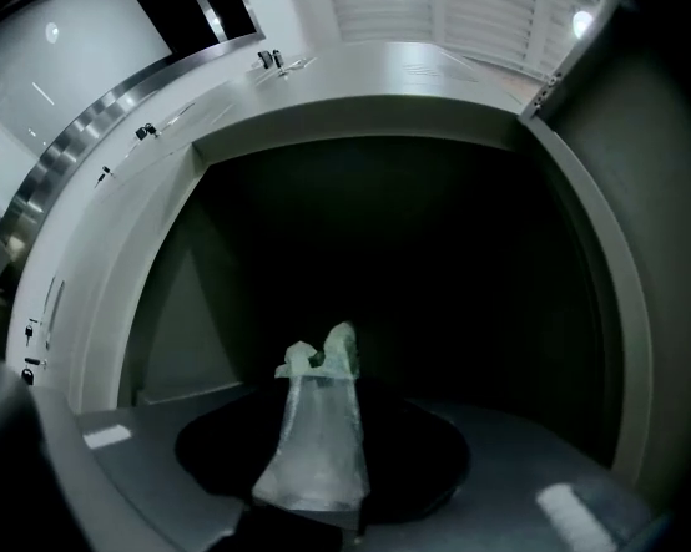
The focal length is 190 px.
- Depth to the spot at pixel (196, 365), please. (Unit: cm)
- Approximately 13.5cm.
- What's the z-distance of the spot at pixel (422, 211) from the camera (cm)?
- Approximately 16.4cm.
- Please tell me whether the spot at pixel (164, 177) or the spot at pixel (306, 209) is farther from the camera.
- The spot at pixel (306, 209).
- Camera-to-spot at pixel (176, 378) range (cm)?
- Approximately 11.0cm.
